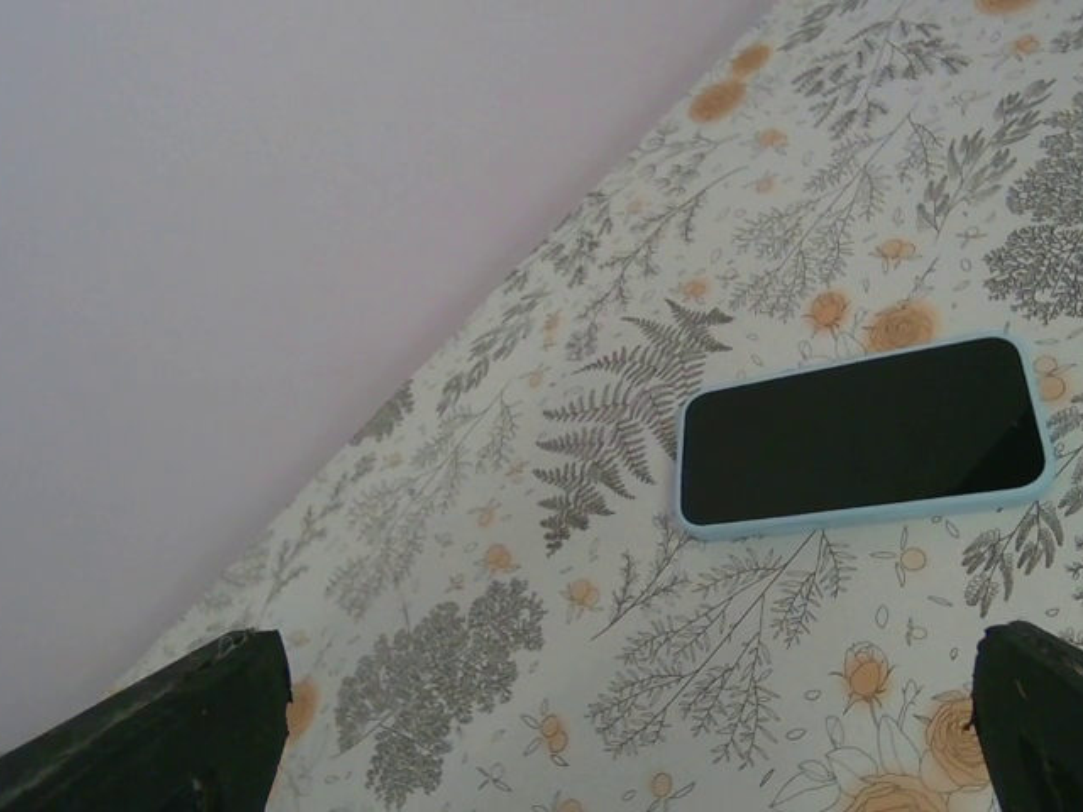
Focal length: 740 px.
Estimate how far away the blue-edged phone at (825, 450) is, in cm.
30.0
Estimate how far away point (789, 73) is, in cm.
47.4
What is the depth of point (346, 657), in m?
0.398
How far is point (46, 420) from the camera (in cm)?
39.6
